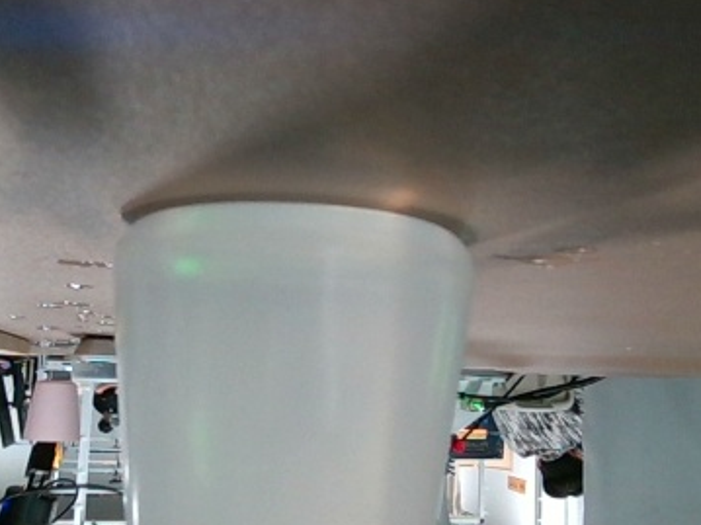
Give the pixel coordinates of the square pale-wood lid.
The camera can't see the square pale-wood lid from here.
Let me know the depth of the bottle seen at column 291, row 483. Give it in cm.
Somewhere near 12.2 cm.
